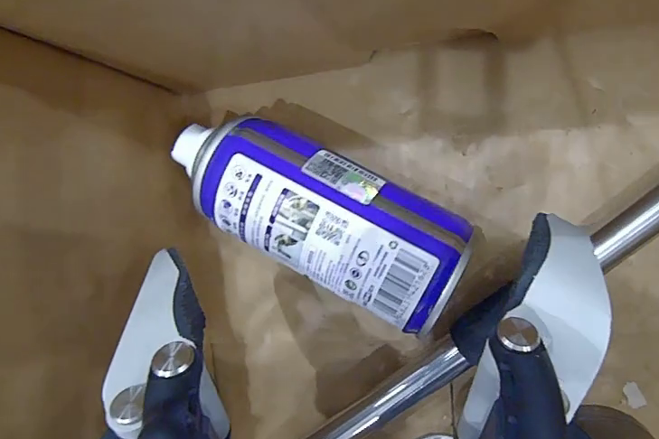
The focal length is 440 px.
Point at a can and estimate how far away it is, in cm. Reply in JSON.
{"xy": [374, 243], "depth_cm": 13.1}
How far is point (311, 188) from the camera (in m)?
0.137
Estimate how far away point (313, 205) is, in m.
0.136
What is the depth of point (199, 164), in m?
0.146
